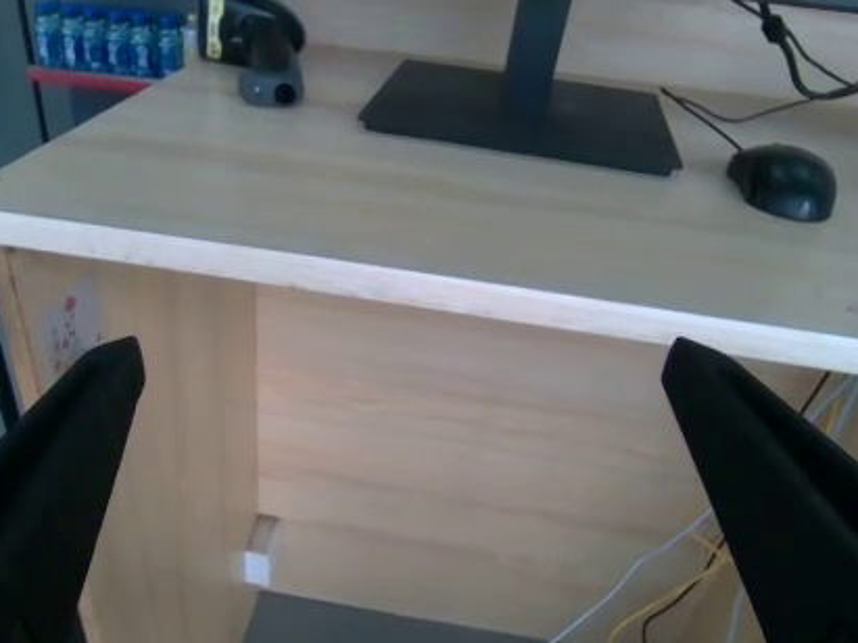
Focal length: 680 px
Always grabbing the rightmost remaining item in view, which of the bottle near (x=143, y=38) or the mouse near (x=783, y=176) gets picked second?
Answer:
the bottle
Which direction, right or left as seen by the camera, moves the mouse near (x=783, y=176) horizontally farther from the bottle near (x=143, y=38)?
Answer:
right
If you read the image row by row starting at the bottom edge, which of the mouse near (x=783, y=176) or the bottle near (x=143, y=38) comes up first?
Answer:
the mouse
